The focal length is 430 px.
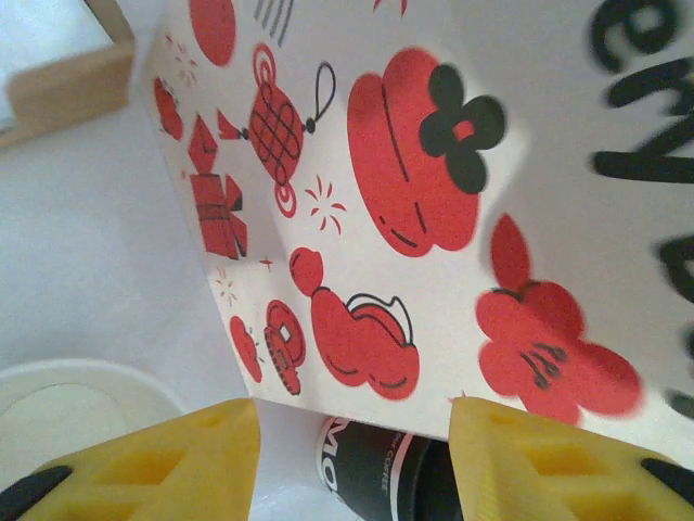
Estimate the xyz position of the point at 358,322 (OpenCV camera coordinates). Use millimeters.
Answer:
(4, 23, 156)

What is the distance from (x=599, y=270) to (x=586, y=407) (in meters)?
0.033

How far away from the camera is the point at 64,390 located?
216mm

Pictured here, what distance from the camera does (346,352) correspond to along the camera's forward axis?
6.61 inches

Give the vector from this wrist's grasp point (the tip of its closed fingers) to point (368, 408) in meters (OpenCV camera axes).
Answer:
(0.007, 0.024, 0.074)

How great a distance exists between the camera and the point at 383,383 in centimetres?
15.5

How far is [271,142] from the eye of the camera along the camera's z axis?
0.548ft

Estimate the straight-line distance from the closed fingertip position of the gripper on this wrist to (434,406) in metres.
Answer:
0.052

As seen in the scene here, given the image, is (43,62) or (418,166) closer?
(418,166)

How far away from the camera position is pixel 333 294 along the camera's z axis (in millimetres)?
164

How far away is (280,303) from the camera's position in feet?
0.661

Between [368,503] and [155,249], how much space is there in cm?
18.5

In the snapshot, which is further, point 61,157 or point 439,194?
point 61,157

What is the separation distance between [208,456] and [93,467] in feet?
0.055

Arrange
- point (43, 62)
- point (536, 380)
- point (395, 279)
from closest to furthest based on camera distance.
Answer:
point (536, 380), point (395, 279), point (43, 62)

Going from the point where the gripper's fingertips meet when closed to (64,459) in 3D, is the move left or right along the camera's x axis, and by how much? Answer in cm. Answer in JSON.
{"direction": "left", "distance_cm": 4.6}

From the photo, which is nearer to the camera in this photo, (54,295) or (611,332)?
(611,332)

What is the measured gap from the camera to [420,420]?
0.144 m

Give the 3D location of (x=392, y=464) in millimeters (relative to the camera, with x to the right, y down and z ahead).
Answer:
(22, 100, 207)

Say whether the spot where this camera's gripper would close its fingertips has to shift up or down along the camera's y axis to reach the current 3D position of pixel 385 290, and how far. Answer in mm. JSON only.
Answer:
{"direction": "up", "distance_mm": 25}

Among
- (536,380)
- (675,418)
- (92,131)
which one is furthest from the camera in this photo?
(92,131)

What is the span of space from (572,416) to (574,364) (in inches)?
0.56

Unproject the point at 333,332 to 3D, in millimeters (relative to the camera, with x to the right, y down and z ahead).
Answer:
(-6, 29, 172)

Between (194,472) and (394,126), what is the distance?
9.4cm

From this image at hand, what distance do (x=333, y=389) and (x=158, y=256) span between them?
0.139 m

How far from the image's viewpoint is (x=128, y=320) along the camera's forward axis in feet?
0.781

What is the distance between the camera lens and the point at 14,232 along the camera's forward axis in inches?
8.51
